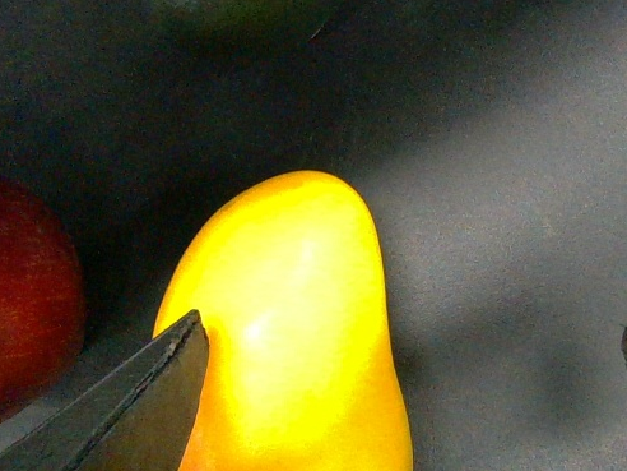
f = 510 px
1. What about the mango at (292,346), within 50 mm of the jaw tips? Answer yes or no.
yes
